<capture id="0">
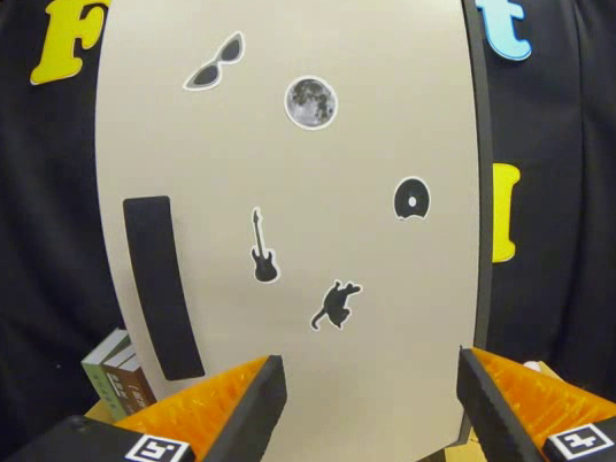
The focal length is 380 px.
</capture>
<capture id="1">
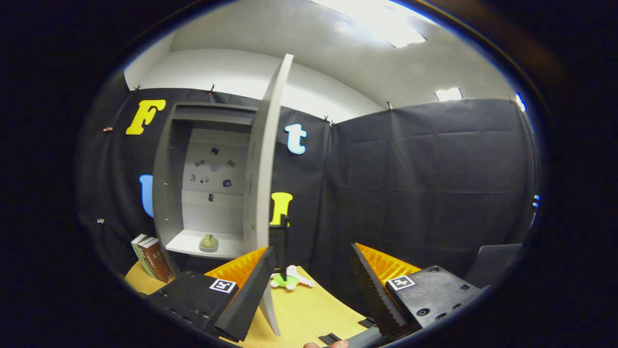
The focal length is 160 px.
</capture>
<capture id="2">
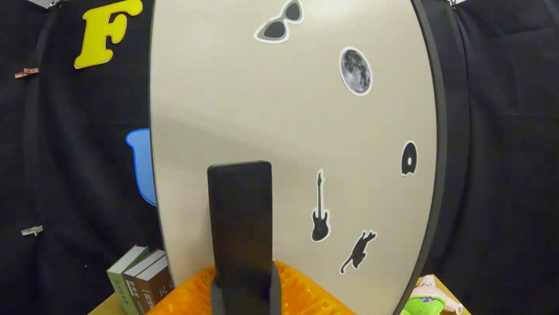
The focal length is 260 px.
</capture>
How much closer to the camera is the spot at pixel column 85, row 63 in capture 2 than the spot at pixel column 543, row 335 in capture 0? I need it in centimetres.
47.7 centimeters
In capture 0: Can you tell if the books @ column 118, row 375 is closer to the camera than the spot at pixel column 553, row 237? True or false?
true
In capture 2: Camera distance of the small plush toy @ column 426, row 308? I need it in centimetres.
roughly 31.5 centimeters
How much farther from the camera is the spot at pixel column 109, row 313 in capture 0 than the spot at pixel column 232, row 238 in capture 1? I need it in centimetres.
13.9 centimeters
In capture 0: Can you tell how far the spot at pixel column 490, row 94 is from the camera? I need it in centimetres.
roughly 90.3 centimeters
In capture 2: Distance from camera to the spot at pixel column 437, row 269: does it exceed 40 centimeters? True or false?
true
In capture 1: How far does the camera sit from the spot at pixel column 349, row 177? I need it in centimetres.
roughly 116.6 centimeters
